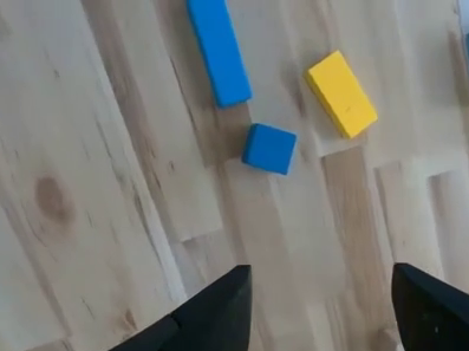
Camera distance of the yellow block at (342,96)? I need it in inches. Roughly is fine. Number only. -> 11
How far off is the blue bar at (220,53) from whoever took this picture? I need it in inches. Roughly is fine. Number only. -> 10
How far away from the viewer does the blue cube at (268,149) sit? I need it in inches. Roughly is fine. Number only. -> 11
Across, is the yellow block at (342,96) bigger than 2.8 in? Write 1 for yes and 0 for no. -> 0
